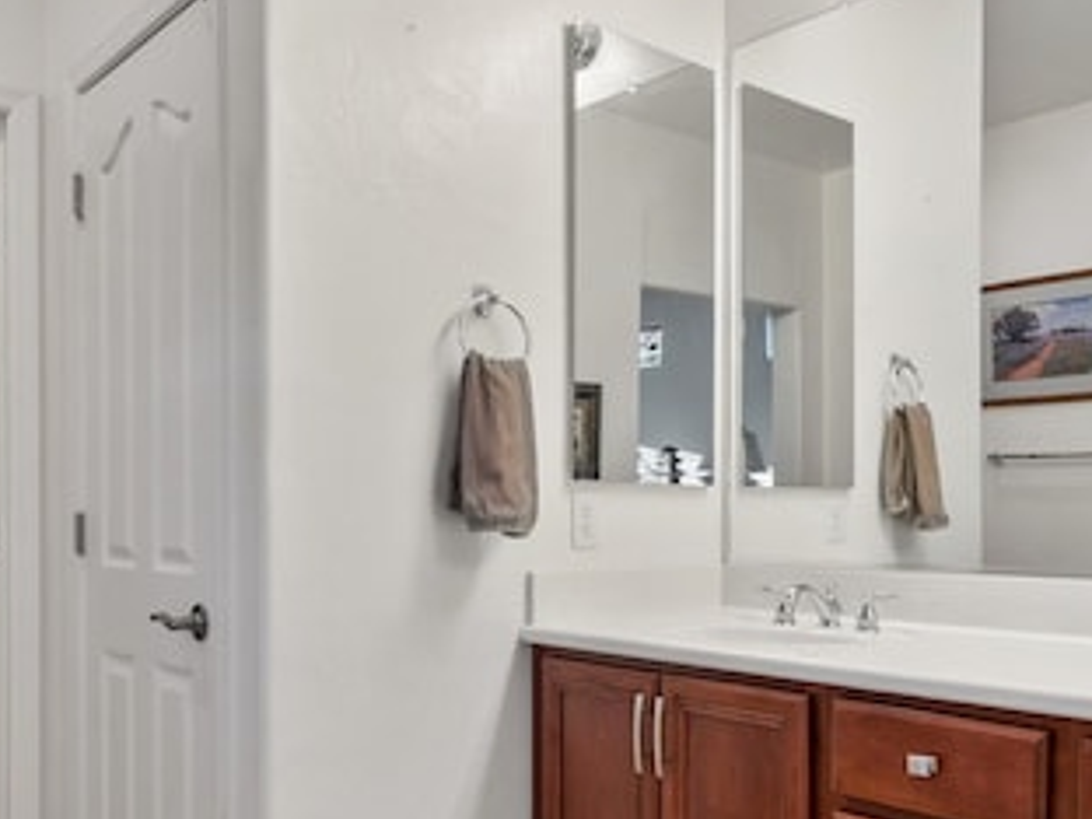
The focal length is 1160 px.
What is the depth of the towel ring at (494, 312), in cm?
212.7
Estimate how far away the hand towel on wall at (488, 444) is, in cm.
201.4
